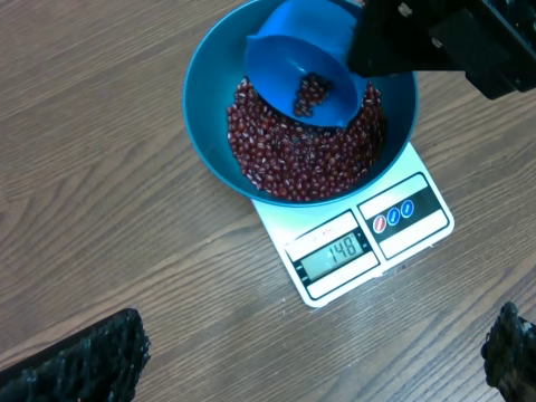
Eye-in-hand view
* **depth to the white scale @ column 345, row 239:** 32.1 cm.
* **fingertip proximity winner the blue bowl @ column 216, row 70 vs the scoop @ column 285, row 59:** The scoop.
* **the white scale horizontal side vs hand:** Right.
